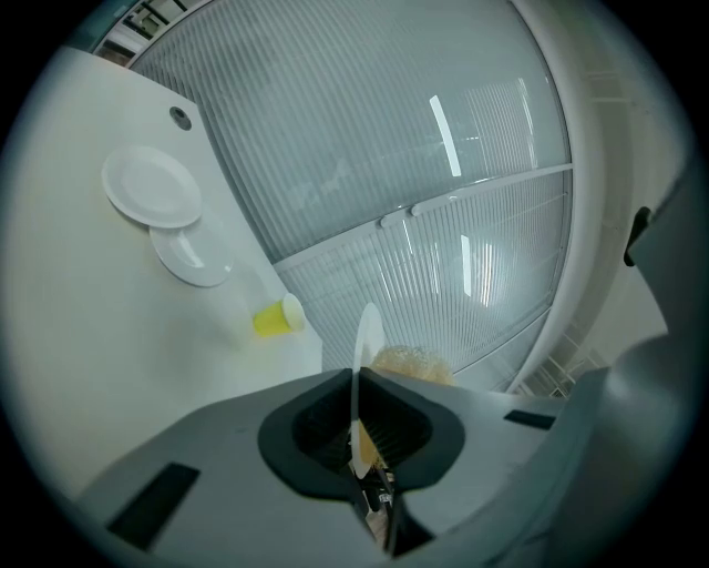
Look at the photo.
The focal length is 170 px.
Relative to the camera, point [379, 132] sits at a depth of 34.3 centimeters.
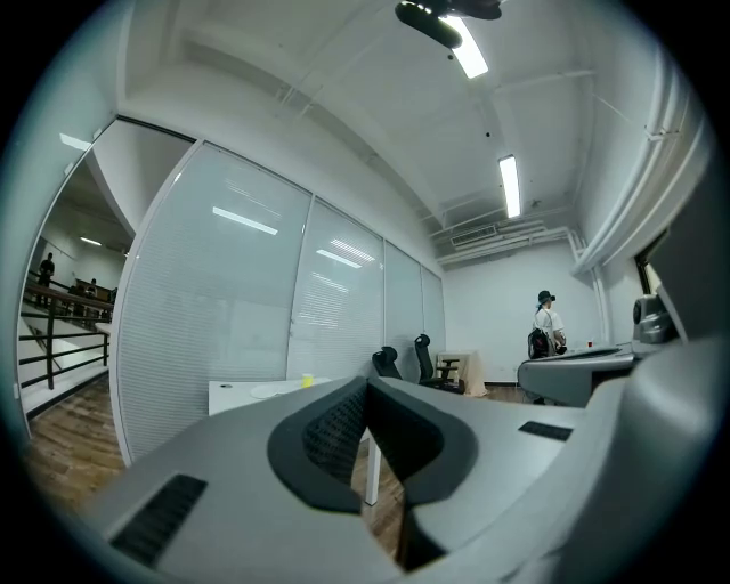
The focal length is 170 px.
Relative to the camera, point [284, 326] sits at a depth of 110.1 centimeters.
